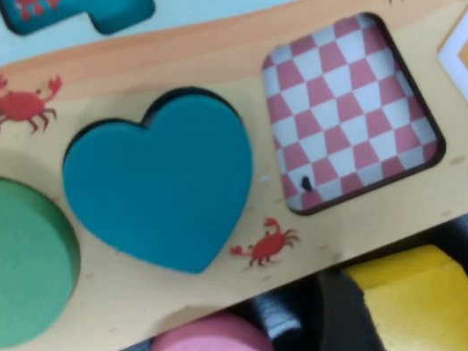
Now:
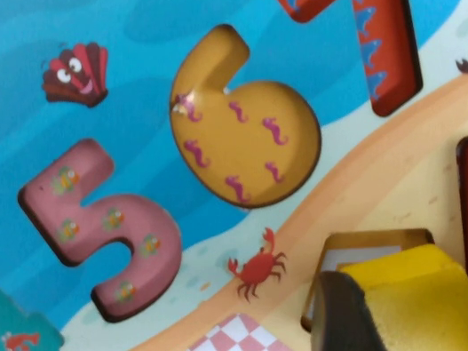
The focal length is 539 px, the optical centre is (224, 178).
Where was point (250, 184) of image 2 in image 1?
out of view
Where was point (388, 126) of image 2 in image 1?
out of view
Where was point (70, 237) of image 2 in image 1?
out of view
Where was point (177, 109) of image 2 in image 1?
out of view
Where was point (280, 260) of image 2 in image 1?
out of view
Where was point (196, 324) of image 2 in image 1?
[319, 10]
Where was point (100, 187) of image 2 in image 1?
out of view
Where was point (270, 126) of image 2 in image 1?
out of view
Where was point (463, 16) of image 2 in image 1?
out of view
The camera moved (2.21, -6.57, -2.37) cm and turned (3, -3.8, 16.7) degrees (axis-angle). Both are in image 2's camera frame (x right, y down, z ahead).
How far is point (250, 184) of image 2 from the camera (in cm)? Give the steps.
Same point in image 1: out of view, so can't triangulate
Depth by eye: about 12.3 cm
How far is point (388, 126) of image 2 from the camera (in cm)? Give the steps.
Same point in image 1: out of view, so can't triangulate
Depth by eye: about 12.1 cm
